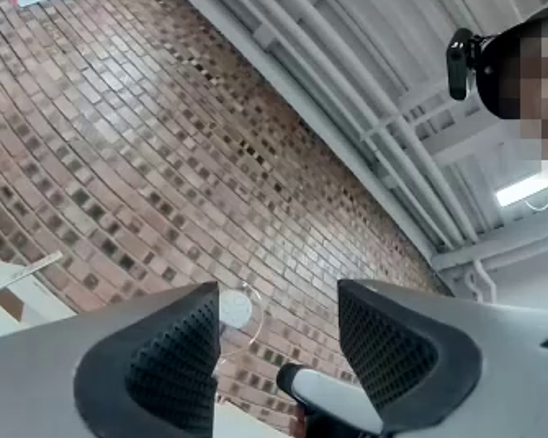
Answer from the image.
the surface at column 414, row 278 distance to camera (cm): 214
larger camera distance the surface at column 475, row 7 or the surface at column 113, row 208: surface at column 475, row 7
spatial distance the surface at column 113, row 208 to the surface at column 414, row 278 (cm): 236
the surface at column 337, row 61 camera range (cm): 164
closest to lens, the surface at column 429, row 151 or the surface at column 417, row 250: surface at column 429, row 151
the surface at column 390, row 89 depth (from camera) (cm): 175
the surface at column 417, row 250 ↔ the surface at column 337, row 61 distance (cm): 199
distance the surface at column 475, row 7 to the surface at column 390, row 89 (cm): 94
